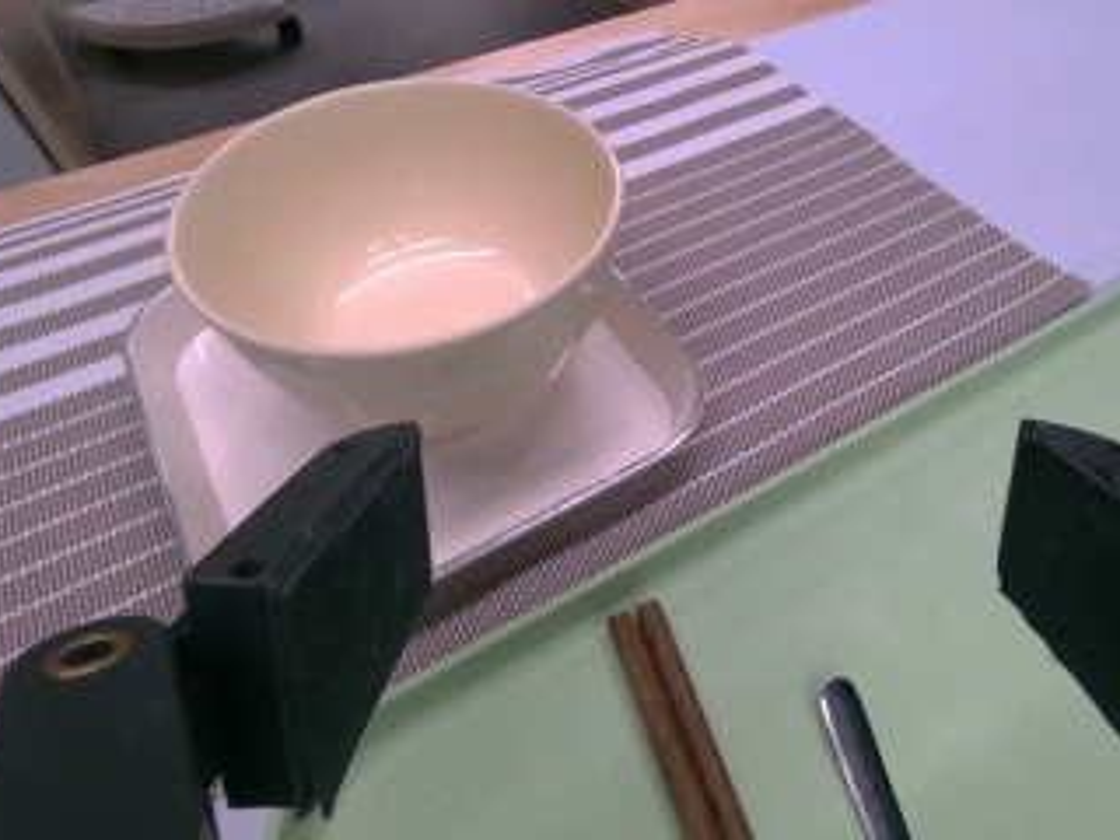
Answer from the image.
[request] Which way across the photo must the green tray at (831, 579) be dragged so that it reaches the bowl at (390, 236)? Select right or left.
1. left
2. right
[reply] 1
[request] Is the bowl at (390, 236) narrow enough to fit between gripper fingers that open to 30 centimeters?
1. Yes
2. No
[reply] 1
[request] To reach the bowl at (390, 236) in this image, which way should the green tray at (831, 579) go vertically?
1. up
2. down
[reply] 1
